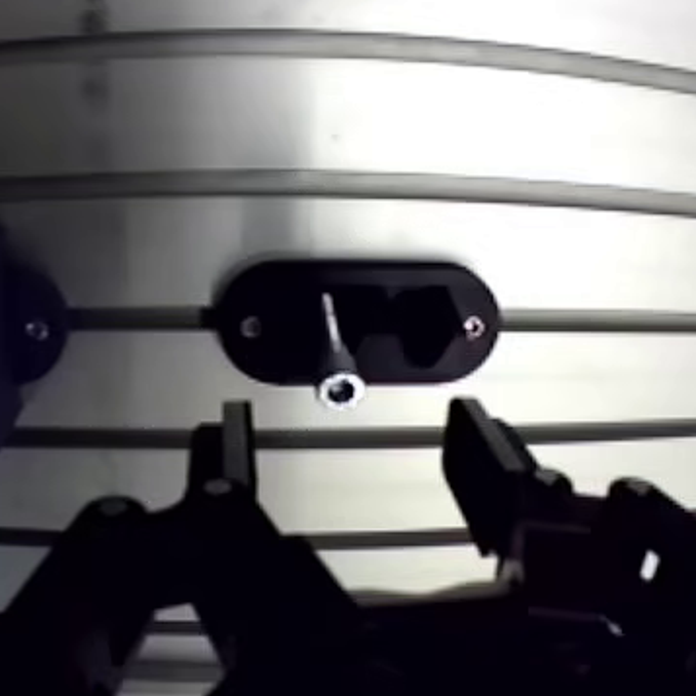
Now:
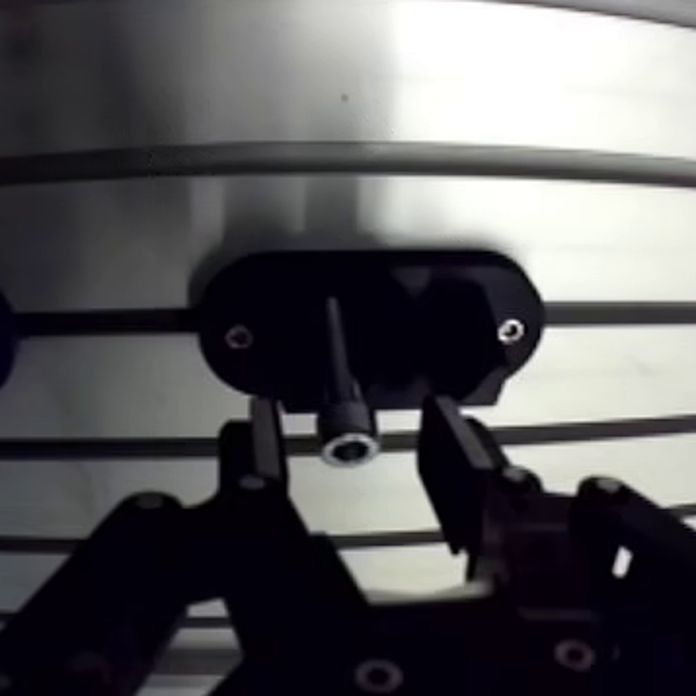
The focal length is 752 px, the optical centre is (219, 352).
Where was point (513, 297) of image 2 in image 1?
[474, 298]
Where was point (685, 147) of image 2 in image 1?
[609, 176]
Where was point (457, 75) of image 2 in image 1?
[421, 119]
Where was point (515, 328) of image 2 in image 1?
[477, 325]
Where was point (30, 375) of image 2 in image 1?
[74, 365]
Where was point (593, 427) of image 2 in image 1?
[555, 432]
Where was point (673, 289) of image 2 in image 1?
[612, 300]
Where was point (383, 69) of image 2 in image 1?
[364, 114]
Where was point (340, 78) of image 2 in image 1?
[332, 121]
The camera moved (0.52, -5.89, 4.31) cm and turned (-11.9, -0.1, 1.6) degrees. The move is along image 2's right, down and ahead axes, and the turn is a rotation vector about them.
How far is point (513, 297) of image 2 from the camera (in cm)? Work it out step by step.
In image 1: (474, 298)
Lens distortion: too large to triangulate
Depth by eye ≈ 20.7 cm
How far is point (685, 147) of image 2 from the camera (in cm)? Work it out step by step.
In image 1: (609, 176)
Lens distortion: too large to triangulate
Depth by eye ≈ 18.6 cm
